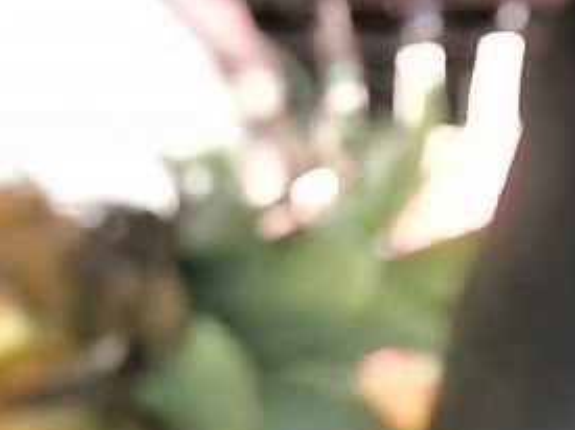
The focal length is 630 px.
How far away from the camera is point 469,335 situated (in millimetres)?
79

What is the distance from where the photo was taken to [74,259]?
0.425 feet

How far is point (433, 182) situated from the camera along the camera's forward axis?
0.150 meters

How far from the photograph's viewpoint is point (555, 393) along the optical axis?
0.070 m

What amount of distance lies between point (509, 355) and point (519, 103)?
3.1 cm

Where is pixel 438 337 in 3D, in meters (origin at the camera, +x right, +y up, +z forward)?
(0.030, -0.025, 0.124)

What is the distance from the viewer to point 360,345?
130 millimetres

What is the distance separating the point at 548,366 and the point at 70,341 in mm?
84

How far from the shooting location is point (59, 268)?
0.420 ft

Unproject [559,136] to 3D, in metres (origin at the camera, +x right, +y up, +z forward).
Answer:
(0.026, 0.008, 0.057)

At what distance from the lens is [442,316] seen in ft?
0.411

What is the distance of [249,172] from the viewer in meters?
0.142

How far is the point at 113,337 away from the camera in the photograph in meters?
0.121

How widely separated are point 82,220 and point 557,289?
102mm

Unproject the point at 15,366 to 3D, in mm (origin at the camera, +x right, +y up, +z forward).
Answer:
(-42, -24, 115)
